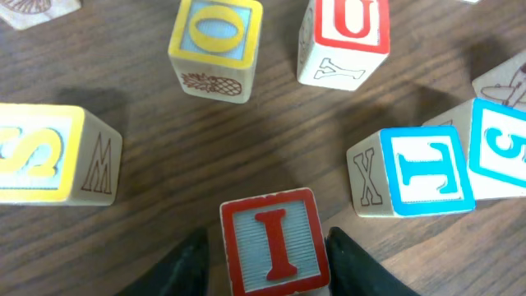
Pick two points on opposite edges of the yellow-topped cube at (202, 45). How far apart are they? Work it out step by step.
Physical size ≈ 3.0 cm
Edges: (170, 41), (256, 53)
Apparent size = √((256 − 170)² + (53 − 41)²) = 87 px
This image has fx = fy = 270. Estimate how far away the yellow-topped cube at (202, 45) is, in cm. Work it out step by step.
Depth = focal length × physical size ÷ apparent size = 270 × 3.0 ÷ 87 = 9.3 cm
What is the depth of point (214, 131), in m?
0.12
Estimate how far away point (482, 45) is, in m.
0.14
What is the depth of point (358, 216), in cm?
11.3
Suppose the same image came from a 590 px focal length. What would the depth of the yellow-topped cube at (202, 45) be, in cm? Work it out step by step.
Depth = focal length × physical size ÷ apparent size = 590 × 3.0 ÷ 87 = 20.3 cm
